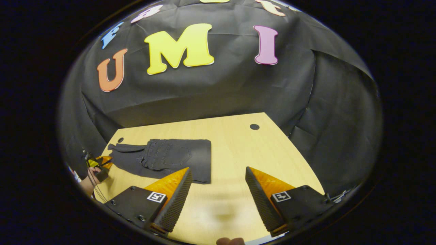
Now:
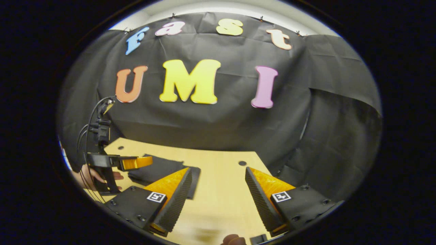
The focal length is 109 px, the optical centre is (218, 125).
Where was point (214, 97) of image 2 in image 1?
[211, 57]
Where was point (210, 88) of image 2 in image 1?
[204, 49]
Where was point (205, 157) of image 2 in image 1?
[212, 125]
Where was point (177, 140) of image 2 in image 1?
[178, 113]
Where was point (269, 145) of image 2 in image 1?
[278, 105]
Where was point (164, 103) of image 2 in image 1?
[153, 76]
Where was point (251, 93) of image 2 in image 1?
[253, 50]
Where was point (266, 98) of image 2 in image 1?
[269, 55]
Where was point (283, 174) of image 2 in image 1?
[294, 136]
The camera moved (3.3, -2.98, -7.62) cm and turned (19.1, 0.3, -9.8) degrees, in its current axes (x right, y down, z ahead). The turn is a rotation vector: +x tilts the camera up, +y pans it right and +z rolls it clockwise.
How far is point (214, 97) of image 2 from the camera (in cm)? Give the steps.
Match in image 1: (211, 57)
Lens distortion: too large to triangulate
Estimated depth ≈ 59.2 cm
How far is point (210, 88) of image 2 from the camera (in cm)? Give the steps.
Match in image 1: (204, 49)
Lens distortion: too large to triangulate
Estimated depth ≈ 57.4 cm
